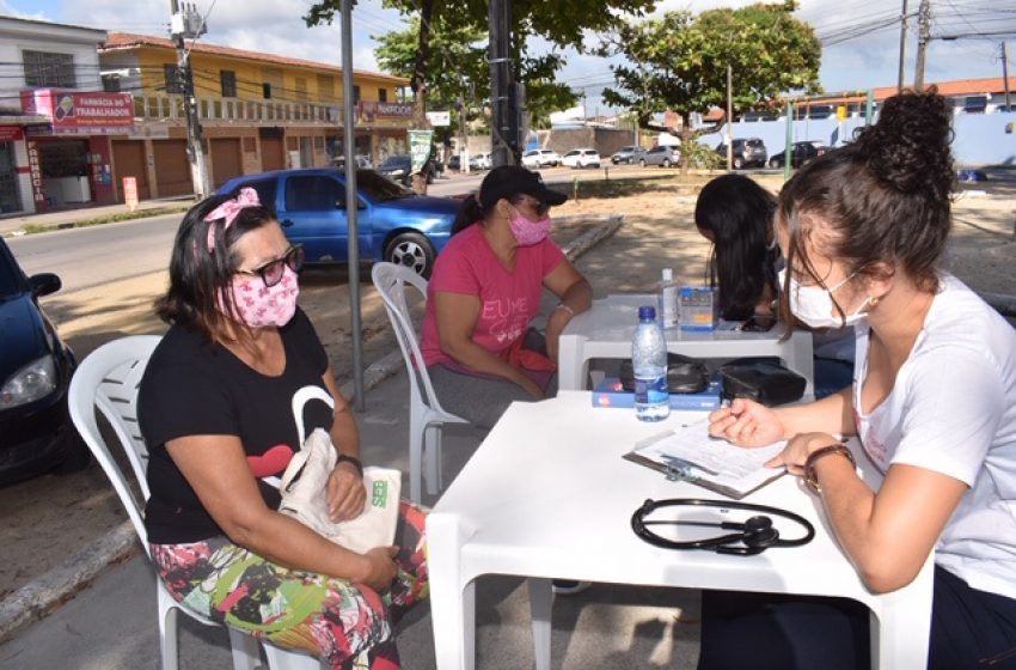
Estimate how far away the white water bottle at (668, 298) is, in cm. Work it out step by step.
Edge pixels: (668, 267), (668, 329)
Actual size ≈ 25.3 cm
Size in pixels = 329 - 267 = 62 px
Focal length ≈ 880 px
Distance = focal length × actual size / size in pixels = 880 × 25.3 / 62 = 359.1 cm
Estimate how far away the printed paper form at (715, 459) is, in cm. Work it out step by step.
Edge pixels: (648, 439), (781, 477)
Actual size ≈ 32.2 cm
Size in pixels = √((781 - 648)² + (477 - 439)²) = 138 px
Distance = focal length × actual size / size in pixels = 880 × 32.2 / 138 = 205.3 cm
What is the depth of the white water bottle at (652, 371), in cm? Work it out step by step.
Edge pixels: (647, 305), (651, 422)
Actual size ≈ 31.4 cm
Size in pixels = √((651 - 647)² + (422 - 305)²) = 117 px
Distance = focal length × actual size / size in pixels = 880 × 31.4 / 117 = 236.2 cm
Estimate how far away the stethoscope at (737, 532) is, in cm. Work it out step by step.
Edge pixels: (630, 517), (816, 534)
Actual size ≈ 34.6 cm
Size in pixels = √((816 - 630)² + (534 - 517)²) = 187 px
Distance = focal length × actual size / size in pixels = 880 × 34.6 / 187 = 162.8 cm
